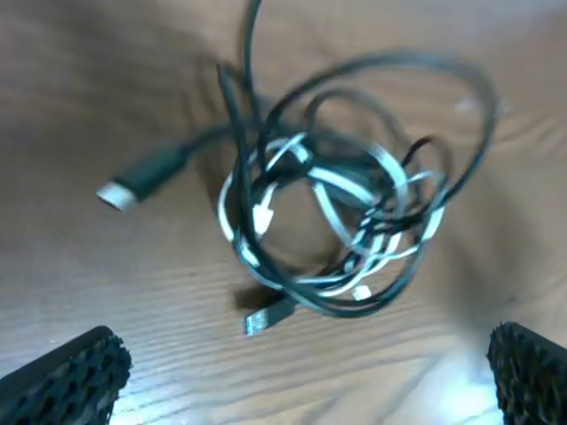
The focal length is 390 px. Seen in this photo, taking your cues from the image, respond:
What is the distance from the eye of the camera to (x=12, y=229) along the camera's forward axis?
0.602 ft

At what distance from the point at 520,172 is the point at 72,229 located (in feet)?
1.442

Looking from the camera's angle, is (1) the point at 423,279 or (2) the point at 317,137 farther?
(1) the point at 423,279

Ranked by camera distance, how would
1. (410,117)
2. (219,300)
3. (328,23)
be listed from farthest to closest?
(410,117) → (328,23) → (219,300)

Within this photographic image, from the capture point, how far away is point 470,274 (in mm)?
351

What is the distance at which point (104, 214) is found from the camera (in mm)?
203

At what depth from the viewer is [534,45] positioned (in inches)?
18.82

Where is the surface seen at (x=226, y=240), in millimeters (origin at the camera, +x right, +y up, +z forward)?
(-34, -17, 235)

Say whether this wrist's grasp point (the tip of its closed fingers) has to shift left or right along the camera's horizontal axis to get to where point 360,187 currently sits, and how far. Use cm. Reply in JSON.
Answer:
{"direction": "right", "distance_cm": 4.6}

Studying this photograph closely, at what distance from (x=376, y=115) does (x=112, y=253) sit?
0.730 ft

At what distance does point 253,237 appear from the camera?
21.6 centimetres

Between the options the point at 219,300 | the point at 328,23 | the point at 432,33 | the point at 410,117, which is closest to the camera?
the point at 219,300

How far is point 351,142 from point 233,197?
3.67 inches

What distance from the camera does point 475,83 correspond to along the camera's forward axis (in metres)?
0.395

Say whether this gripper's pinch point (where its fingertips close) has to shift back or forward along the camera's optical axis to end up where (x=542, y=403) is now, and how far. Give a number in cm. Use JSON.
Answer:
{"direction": "back", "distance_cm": 2.4}

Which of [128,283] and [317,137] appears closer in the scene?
[128,283]

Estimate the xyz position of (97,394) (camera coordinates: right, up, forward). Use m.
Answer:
(-0.042, -0.041, 0.088)

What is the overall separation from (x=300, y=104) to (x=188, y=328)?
6.59 inches

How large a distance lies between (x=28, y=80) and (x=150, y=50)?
0.212 feet

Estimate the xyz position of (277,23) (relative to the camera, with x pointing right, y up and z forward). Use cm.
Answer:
(-0.4, 13.5, 27.3)

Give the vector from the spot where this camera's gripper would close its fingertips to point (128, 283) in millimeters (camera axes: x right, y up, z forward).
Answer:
(-86, -4, 110)

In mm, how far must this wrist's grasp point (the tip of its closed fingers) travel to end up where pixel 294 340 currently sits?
162

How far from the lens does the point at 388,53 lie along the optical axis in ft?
1.083

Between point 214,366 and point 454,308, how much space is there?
222mm

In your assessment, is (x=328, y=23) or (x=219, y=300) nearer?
(x=219, y=300)

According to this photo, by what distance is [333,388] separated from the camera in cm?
26.0

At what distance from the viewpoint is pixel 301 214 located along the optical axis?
0.264 m
